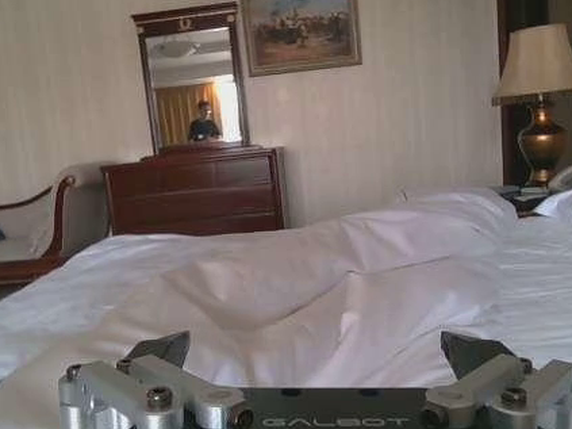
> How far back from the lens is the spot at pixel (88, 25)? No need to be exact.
~3.7 meters
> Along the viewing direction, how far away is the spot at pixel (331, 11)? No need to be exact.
~3.6 meters
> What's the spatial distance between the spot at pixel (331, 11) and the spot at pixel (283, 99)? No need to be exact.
~0.7 meters
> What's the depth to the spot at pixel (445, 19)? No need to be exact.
~3.6 meters
